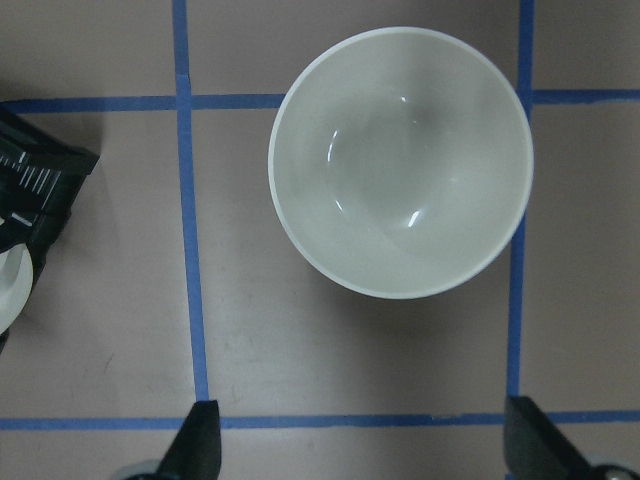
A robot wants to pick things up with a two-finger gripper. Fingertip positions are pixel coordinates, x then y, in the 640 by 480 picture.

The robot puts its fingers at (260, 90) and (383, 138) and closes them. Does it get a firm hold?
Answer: Yes

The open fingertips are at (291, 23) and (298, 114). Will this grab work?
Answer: No

